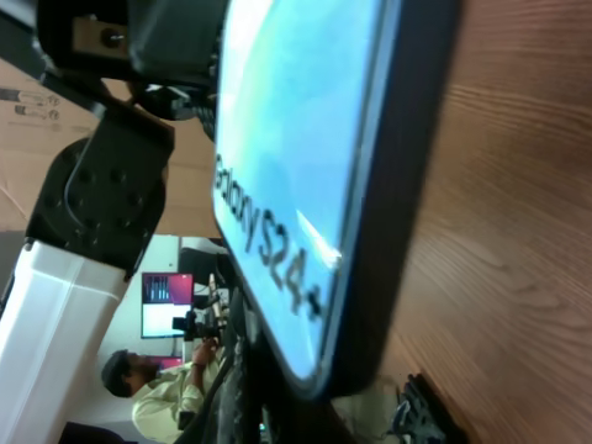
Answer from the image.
Operator: So how far away from us is the spot at pixel x=158, y=278 in this picture, in inches? Roughly is fine. Just the number.
Robot: 193
Operator: ok so the spot at pixel x=169, y=294 and the phone near x=301, y=147, which one is further away from the camera in this shot
Robot: spot at pixel x=169, y=294
Operator: Between the spot at pixel x=411, y=136 and the spot at pixel x=168, y=289, which is further from where the shot was taken?
Robot: spot at pixel x=168, y=289
Operator: From the viewpoint of this shot, is the spot at pixel x=273, y=160 under 1 in away? Yes or no?
Robot: No
Operator: Give me the range from the camera to the spot at pixel x=501, y=194. Answer in inches. Roughly is fine. Just the number.
Robot: 17
